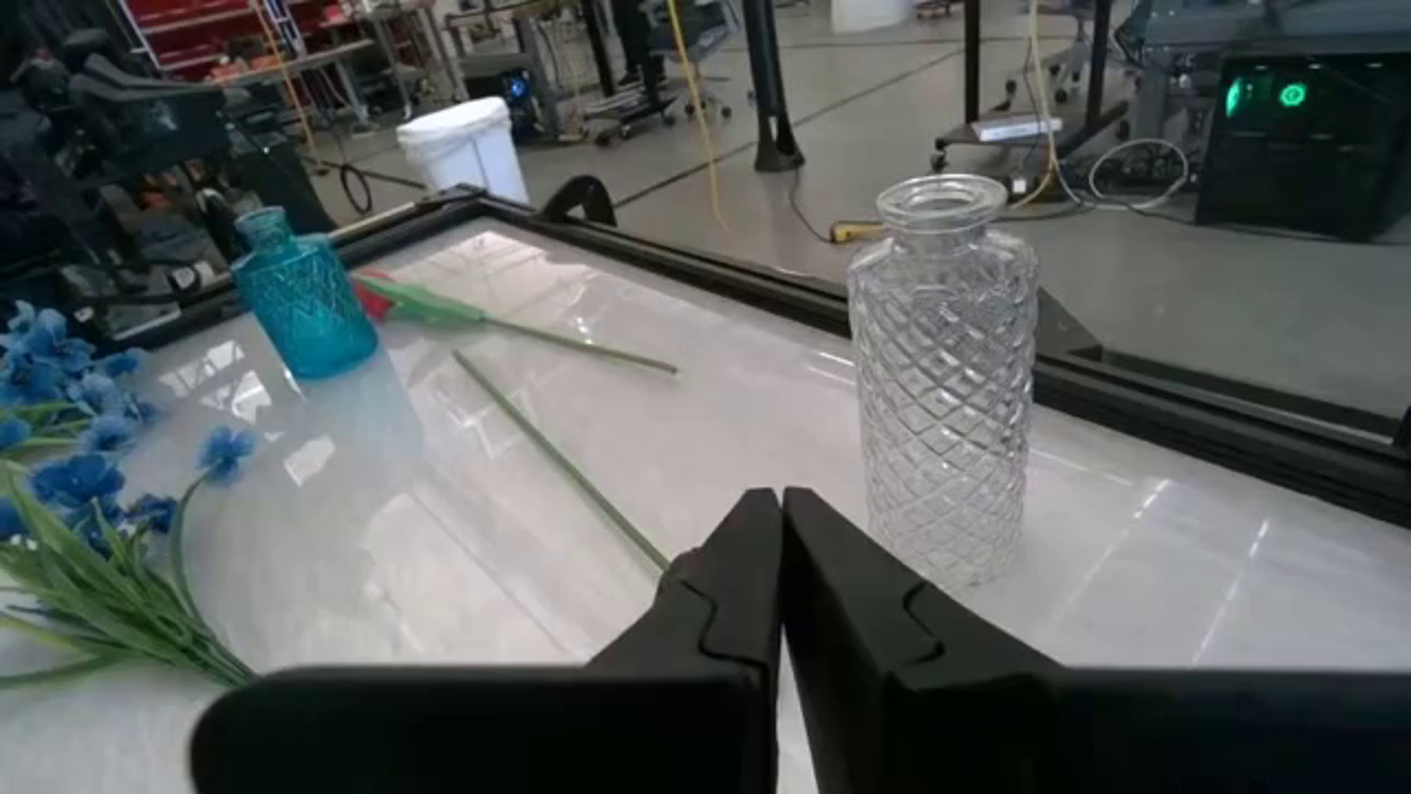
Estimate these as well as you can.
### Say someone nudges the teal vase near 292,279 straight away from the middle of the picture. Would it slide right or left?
Left.

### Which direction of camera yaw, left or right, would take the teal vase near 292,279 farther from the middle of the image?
Right.

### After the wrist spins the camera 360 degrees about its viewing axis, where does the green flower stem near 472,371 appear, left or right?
Left.

